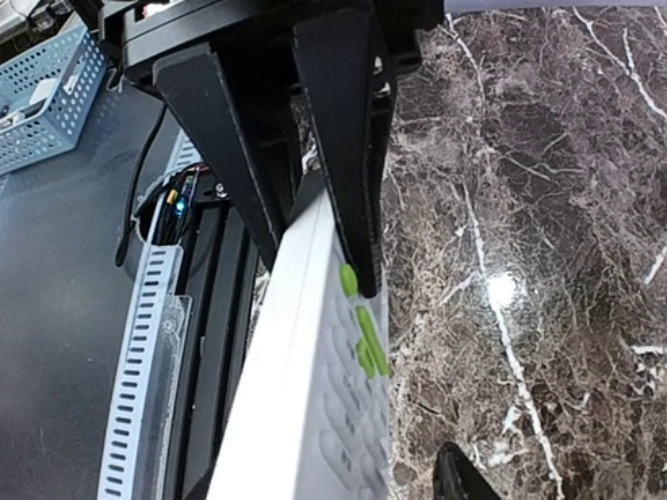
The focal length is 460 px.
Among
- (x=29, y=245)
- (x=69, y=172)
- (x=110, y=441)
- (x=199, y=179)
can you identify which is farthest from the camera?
(x=69, y=172)

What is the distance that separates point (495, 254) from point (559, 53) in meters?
0.261

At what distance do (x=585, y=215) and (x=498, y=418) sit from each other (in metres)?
0.178

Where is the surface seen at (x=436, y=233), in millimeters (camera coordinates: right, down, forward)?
(84, -14, 372)

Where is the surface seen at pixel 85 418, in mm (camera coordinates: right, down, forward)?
(-227, 156, 367)

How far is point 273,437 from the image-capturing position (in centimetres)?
6.8

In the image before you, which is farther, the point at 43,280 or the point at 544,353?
the point at 43,280

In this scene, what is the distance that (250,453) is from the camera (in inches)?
2.64

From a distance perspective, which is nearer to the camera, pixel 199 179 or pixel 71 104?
pixel 199 179

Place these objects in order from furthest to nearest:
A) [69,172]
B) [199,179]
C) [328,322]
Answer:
1. [69,172]
2. [199,179]
3. [328,322]

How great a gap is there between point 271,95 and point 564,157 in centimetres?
32.3

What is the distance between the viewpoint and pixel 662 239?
0.313 meters

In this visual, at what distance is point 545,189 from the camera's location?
1.190 ft

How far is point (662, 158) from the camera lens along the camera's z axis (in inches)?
13.56

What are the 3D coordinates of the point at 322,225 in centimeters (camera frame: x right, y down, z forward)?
(-0.3, -0.6, 11.7)

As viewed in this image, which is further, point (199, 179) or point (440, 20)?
point (199, 179)

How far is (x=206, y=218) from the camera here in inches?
17.24

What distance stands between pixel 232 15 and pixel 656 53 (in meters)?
0.515

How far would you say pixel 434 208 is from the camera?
382 millimetres

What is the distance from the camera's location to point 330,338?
0.301 ft

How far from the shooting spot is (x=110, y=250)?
453mm

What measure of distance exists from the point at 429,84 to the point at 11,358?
1.788 ft

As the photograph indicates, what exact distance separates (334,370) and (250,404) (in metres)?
0.020
